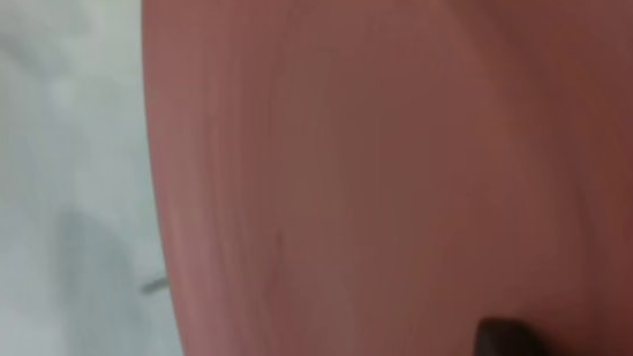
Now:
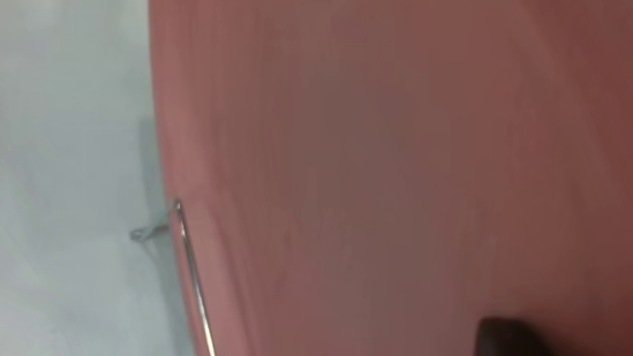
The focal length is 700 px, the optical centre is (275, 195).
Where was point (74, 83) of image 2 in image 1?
[80, 152]
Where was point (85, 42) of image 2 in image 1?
[89, 120]
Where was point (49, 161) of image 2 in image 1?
[60, 214]
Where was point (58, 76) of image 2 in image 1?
[67, 146]
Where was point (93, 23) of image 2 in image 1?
[95, 105]
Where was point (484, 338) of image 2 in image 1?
on the gripper
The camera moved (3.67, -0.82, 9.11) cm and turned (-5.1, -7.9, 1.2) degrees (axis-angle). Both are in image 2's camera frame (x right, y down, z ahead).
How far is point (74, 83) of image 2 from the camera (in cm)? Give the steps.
In image 1: (80, 152)
Lens distortion: small
With the camera's turn undone = (80, 152) rotated by (5.1, 7.9, -1.2) degrees = (178, 94)
Shift in x = 178 − 74 = 104 px
Pixels from centre = 178 − 275 = -97 px
Depth = (focal length × move right − pixels from centre × move ahead) / shift = (700 × 3.67 − (-97) × 9.11) / 104 = (2569 − (-883.67)) / 104 = 3452.67 / 104 = 33.2 cm
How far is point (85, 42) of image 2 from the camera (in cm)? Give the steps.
In image 1: (89, 120)
Lens distortion: small
With the camera's turn undone = (89, 120) rotated by (5.1, 7.9, -1.2) degrees = (185, 62)
Shift in x = 185 − 85 = 100 px
Pixels from centre = 185 − 275 = -90 px
Depth = (focal length × move right − pixels from centre × move ahead) / shift = (700 × 3.67 − (-90) × 9.11) / 100 = (2569 − (-819.9)) / 100 = 3388.9 / 100 = 33.9 cm
